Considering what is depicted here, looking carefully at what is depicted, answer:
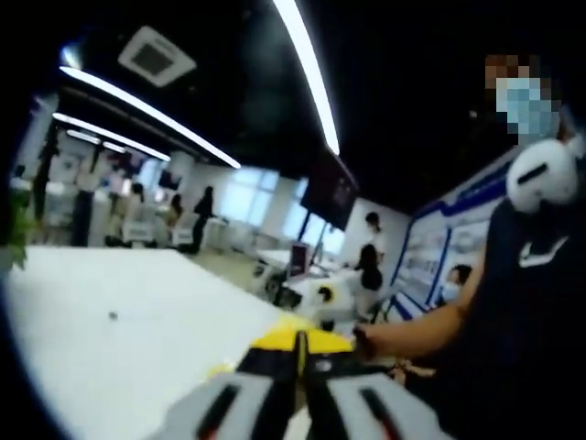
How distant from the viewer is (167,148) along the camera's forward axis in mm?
4272

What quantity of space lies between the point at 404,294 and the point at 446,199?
1.705 m

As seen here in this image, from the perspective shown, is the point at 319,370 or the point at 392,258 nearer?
the point at 319,370

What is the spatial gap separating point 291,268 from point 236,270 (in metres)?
2.736

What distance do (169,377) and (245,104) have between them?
3368mm

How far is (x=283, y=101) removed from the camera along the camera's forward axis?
7.525ft

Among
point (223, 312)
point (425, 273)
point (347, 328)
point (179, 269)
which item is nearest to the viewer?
point (347, 328)

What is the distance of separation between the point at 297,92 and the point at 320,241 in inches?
79.05

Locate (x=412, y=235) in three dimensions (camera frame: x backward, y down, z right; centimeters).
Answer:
(-359.6, -5.1, 234.5)

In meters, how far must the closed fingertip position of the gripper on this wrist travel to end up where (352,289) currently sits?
0.160

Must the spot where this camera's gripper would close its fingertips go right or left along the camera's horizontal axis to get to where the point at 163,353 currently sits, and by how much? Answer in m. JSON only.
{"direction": "left", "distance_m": 0.352}

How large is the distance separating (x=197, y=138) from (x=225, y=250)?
2.734 meters

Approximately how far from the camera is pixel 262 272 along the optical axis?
2.388 meters

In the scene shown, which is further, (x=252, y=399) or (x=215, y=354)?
(x=215, y=354)

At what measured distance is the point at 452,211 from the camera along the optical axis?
6.672 ft

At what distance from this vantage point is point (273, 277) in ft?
7.991

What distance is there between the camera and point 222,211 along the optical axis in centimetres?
484.5

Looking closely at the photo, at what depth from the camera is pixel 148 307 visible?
1.531 feet

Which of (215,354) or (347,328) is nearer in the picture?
(347,328)

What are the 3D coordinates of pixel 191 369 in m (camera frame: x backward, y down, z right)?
(-0.331, 0.324, -0.269)

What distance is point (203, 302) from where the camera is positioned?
0.693 m

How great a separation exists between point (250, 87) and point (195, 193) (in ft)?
13.029

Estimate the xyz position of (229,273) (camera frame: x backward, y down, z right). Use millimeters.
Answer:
(-3162, 630, -1263)

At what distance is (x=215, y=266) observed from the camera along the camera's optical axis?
3256 mm

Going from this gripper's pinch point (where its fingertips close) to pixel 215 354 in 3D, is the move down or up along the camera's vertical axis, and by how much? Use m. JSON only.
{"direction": "down", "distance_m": 0.279}

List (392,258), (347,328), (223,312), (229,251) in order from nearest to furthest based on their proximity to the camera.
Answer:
(347,328) < (223,312) < (392,258) < (229,251)

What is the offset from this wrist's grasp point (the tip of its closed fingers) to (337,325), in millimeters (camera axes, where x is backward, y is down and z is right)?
(-126, 75, 53)
